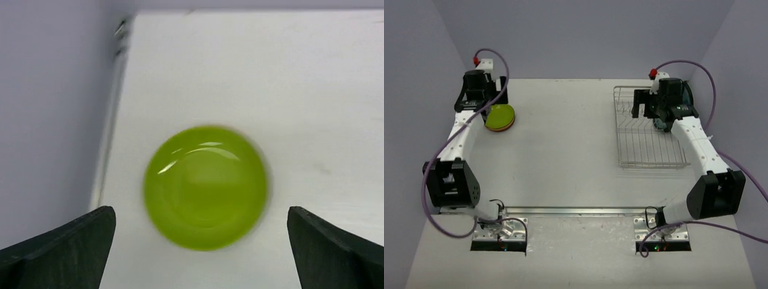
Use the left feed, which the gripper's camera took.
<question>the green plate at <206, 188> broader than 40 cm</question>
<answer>no</answer>
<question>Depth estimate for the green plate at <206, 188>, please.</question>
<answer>approximately 38.0 cm</answer>
